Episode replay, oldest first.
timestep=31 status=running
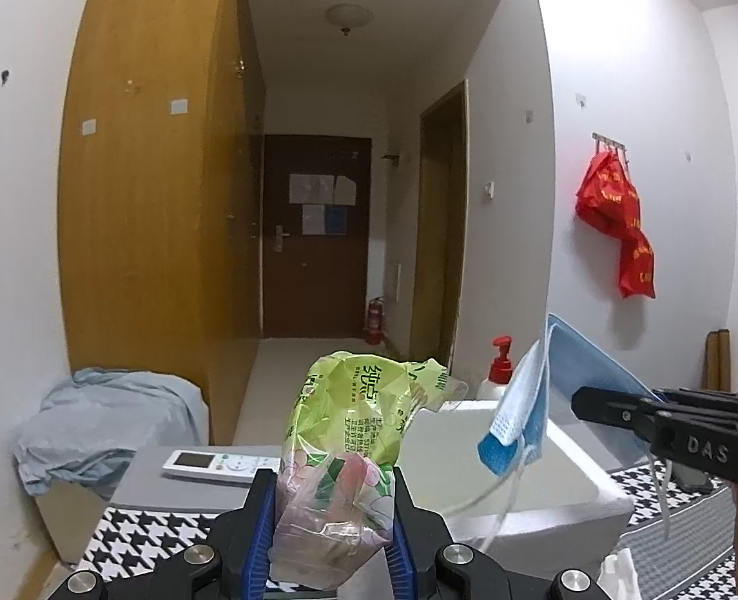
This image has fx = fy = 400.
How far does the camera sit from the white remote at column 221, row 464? Looks like 45 centimeters.
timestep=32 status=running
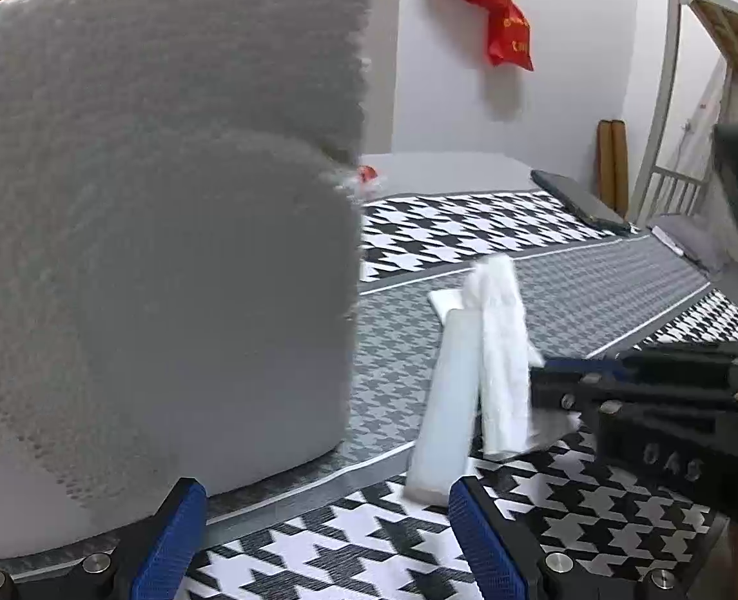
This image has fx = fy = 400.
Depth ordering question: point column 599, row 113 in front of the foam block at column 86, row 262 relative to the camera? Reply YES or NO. NO
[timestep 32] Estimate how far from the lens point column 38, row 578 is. Close to 8 centimeters.
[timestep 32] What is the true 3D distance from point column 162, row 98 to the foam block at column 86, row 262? About 3 centimeters.
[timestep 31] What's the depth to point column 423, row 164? 283 centimeters or so.
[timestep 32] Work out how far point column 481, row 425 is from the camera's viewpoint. It's roughly 17 centimeters from the lens.
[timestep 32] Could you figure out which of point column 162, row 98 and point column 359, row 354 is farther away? Point column 359, row 354 is further.
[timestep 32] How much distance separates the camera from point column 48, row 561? It's about 9 centimeters away.
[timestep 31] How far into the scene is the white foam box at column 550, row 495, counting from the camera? Around 25 centimeters.
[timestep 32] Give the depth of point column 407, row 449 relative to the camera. 16 centimeters from the camera.
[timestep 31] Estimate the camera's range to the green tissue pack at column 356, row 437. Its depth is about 10 centimeters.
